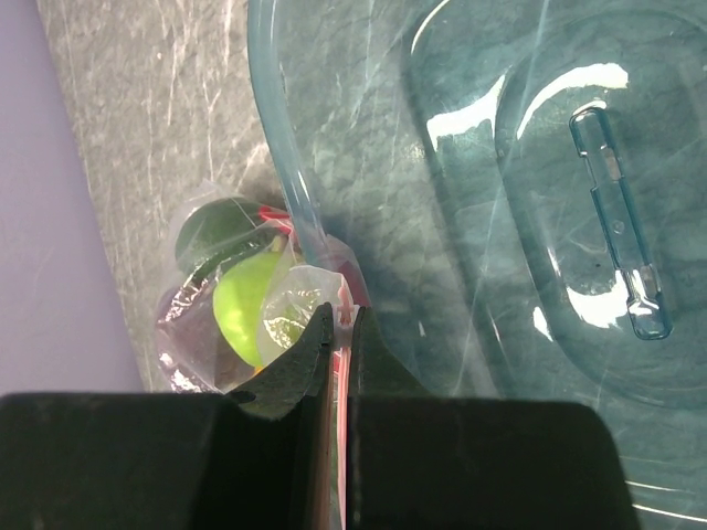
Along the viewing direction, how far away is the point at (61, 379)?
I'd estimate 659 millimeters.

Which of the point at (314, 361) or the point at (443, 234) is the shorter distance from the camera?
The point at (314, 361) is the nearer one.

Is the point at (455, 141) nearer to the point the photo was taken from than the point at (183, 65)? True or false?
true

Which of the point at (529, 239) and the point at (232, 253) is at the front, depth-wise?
Pretty sure it's the point at (529, 239).

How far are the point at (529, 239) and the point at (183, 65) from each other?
It's about 356 millimeters.

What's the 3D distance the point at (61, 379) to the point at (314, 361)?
The distance is about 739 millimeters.

